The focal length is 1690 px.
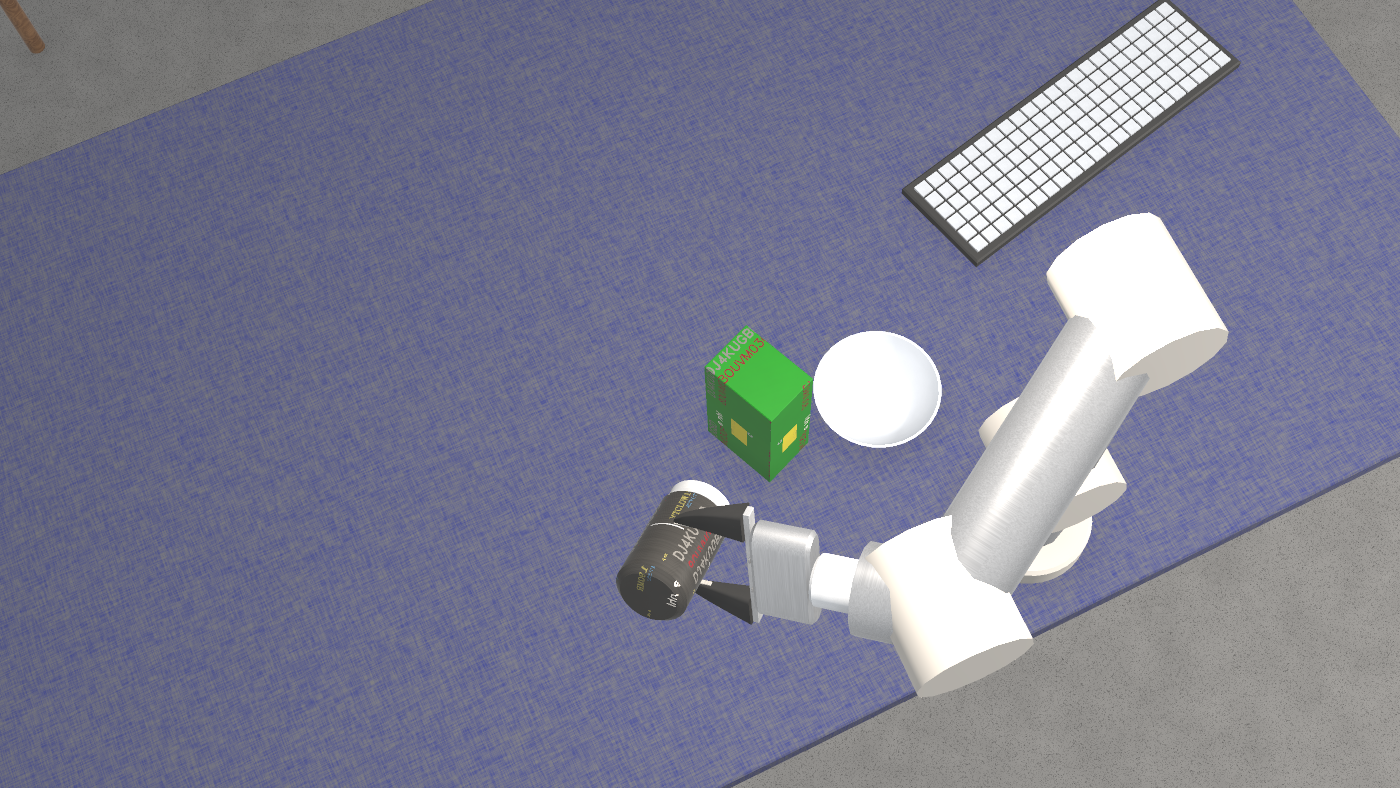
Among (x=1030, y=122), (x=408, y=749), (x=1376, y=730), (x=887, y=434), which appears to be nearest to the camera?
(x=408, y=749)

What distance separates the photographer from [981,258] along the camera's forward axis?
196.2cm

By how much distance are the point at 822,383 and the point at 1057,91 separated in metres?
0.49

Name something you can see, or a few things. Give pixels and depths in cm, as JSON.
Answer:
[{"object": "box", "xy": [758, 403], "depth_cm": 172.1}, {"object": "keyboard", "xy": [1069, 130], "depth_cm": 202.4}]

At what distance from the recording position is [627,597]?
1432mm

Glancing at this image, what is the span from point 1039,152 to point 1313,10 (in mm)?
1163

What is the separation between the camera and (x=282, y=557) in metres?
1.85

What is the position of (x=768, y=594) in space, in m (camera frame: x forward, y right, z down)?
(1.432, 0.058, 0.169)

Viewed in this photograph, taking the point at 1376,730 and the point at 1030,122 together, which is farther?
the point at 1376,730

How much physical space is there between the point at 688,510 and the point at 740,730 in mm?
397

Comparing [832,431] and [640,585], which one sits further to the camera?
[832,431]

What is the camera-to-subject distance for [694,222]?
2.01 meters

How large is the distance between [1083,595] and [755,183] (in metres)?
0.62

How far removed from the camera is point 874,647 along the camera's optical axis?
5.878ft

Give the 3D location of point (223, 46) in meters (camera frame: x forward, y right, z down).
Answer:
(2.938, -0.826, -0.603)

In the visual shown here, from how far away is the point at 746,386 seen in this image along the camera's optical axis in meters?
1.73

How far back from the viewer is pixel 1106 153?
6.594ft

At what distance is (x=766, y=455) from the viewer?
5.927 feet
